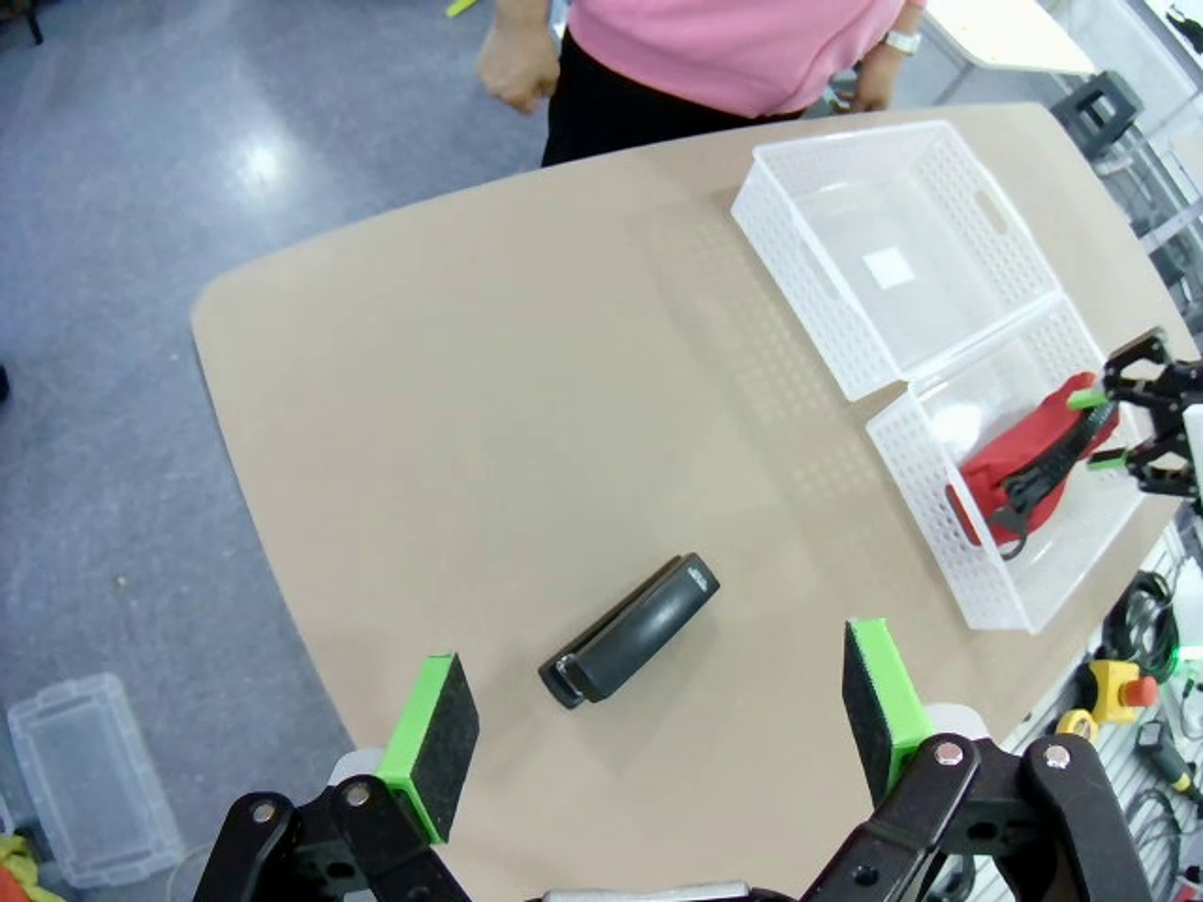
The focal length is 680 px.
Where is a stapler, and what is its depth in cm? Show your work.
Location: (630, 630)
Endpoints: (554, 698), (710, 571)
Apparent size = √((710 - 554)² + (698 - 571)²) = 201 px
Actual size ≈ 12.2 cm
Depth = focal length · actual size / apparent size = 680 · 12.2 / 201 = 41.3 cm
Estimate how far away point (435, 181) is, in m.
1.550
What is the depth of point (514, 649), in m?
0.405
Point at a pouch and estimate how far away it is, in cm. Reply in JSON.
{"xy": [1023, 472], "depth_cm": 45.0}
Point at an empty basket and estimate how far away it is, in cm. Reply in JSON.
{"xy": [884, 245], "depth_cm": 59.5}
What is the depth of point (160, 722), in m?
1.027
